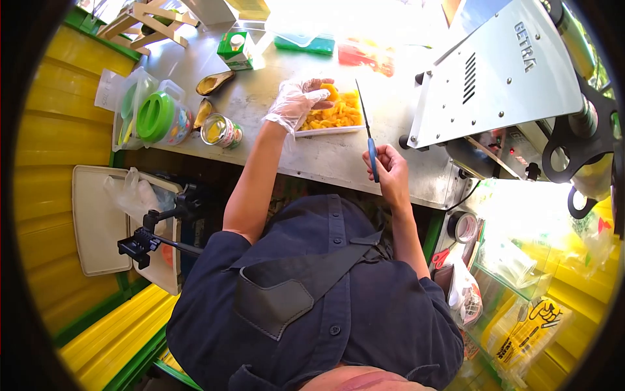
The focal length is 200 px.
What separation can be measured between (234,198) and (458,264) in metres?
0.666

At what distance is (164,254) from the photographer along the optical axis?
650 mm

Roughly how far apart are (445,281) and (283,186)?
112.7 cm

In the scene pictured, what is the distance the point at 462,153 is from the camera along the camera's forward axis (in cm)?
35.4

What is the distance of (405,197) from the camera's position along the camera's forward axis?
1.206ft

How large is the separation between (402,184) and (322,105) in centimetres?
22.1

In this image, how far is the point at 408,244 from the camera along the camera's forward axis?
368 mm

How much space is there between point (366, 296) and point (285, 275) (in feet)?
0.320

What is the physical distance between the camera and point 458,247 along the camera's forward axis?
51.9 cm

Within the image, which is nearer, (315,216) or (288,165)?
(315,216)

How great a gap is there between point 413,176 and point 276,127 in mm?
384

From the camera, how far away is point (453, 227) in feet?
1.672

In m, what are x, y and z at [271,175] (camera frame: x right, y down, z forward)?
(-0.094, -0.026, 0.370)

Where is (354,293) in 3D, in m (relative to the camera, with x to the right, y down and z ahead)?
(0.038, 0.119, 0.205)

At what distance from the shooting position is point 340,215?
15.22 inches

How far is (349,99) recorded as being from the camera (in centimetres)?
47.7

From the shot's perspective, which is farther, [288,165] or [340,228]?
[288,165]

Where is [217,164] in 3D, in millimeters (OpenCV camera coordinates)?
(-661, -155, 1154)

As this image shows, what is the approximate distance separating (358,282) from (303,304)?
76 mm

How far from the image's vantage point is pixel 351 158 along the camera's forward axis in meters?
0.507
